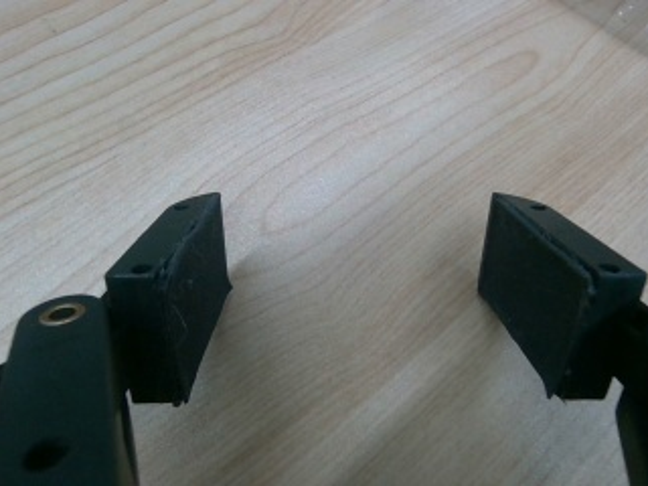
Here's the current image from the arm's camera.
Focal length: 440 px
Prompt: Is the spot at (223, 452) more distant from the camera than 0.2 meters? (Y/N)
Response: N.

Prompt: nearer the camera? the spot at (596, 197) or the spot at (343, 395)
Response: The spot at (343, 395).

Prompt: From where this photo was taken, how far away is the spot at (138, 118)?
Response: ~0.127 meters.

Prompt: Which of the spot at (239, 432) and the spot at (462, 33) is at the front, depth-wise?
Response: The spot at (239, 432).

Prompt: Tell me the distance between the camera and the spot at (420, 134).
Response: ~0.125 meters.

